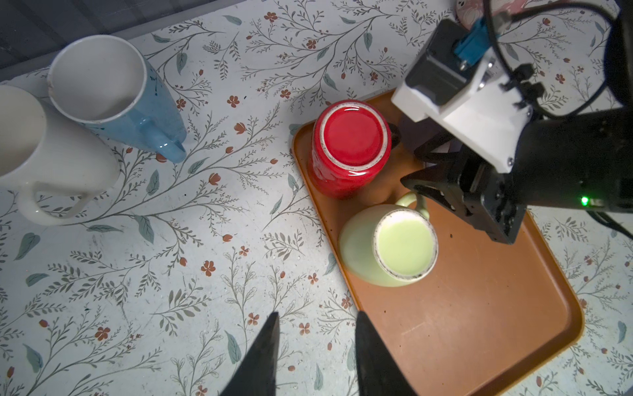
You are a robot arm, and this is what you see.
From the camera's view, the space between the green mug at x=387, y=240 and the white mug at x=56, y=160 lies on which side of the white mug at x=56, y=160, right or left? Format: JSON
Answer: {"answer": "right"}
If the green mug at x=387, y=240 and the white mug at x=56, y=160 were packed in a box in reverse order from how the photo shows them, which side would the green mug at x=387, y=240 be on, left or right? Format: JSON
Answer: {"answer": "left"}
After spinning the image a full circle, would the blue mug at x=108, y=91 lie left or right of centre? Format: JSON
Answer: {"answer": "left"}
Would it be wrong to say the blue mug at x=108, y=91 is in the left half of the picture? Format: JSON
Answer: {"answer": "no"}
